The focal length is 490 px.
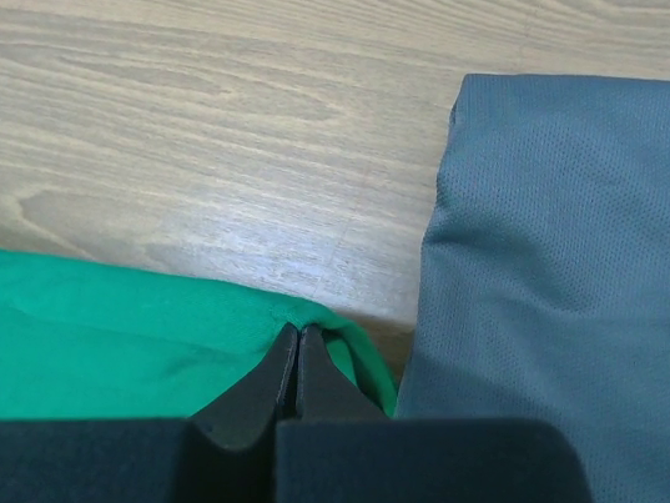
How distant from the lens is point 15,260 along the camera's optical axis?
0.940ft

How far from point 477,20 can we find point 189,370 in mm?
223

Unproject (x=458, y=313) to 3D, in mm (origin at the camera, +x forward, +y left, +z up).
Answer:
(169, -42, -22)

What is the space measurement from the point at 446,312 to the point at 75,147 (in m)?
0.253

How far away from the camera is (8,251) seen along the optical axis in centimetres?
29.5

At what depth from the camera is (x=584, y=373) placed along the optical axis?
0.155 meters

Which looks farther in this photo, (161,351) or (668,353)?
(161,351)

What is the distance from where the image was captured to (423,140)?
232mm

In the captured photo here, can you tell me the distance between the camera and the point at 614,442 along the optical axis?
0.474 ft

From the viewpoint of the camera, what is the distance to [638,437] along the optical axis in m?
0.143

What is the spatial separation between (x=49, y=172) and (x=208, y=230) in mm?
127

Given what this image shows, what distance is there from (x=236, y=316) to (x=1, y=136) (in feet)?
0.742

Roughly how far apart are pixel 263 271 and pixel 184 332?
54 millimetres

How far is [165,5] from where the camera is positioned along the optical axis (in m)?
0.294

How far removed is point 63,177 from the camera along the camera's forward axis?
30.0cm

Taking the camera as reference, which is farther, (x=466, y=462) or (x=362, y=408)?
(x=362, y=408)

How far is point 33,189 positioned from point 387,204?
0.230 m

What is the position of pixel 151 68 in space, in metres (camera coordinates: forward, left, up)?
(0.290, 0.109, 0.109)

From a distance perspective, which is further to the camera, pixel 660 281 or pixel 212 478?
pixel 660 281

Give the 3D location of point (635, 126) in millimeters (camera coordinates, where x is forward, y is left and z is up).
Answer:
(156, -94, 39)

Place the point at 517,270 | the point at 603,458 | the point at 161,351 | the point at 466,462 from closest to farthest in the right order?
the point at 466,462, the point at 603,458, the point at 517,270, the point at 161,351

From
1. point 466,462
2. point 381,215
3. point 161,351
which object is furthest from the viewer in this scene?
point 161,351

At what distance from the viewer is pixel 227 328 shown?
23.8cm
